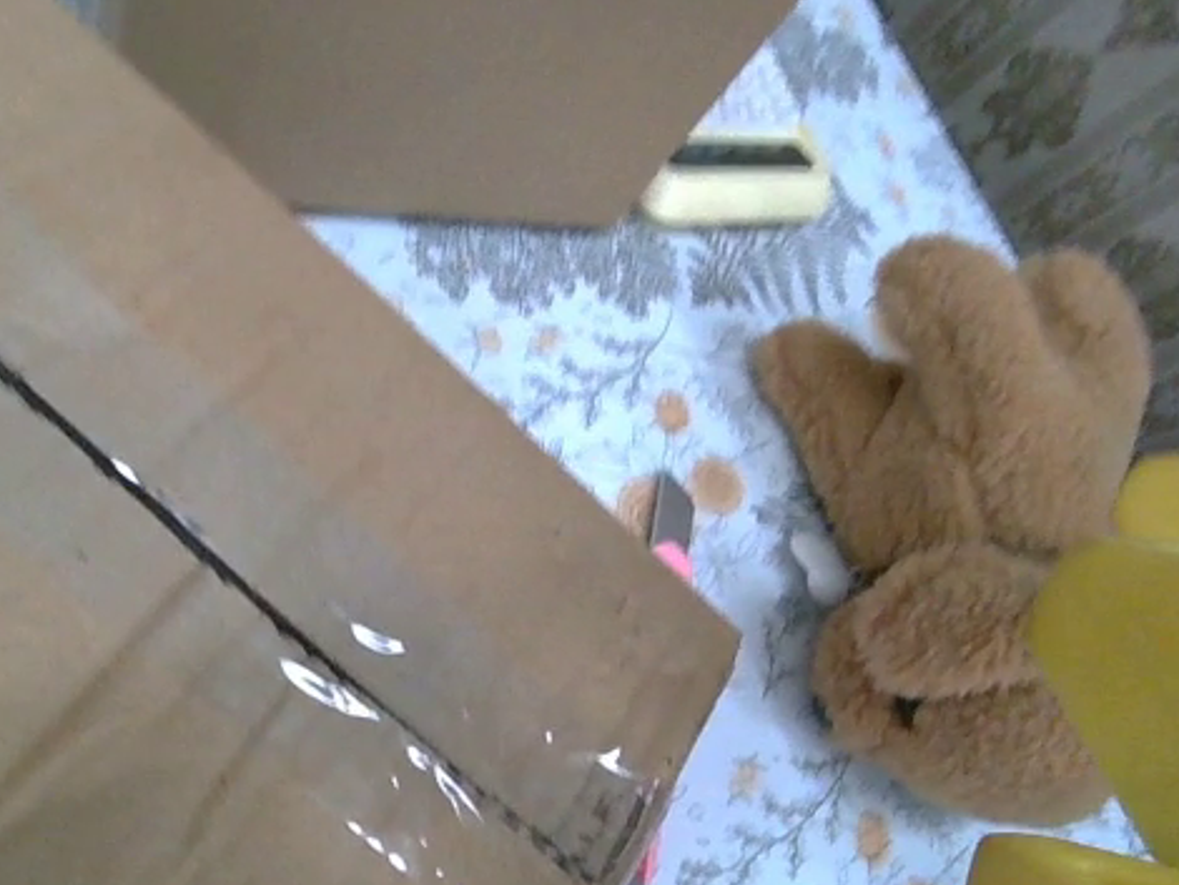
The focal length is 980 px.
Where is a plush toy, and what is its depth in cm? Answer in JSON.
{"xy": [969, 460], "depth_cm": 38.1}
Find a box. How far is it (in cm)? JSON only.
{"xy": [89, 555], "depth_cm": 16.2}
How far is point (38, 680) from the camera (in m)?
0.15
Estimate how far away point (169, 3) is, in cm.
28.9
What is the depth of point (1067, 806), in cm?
35.9
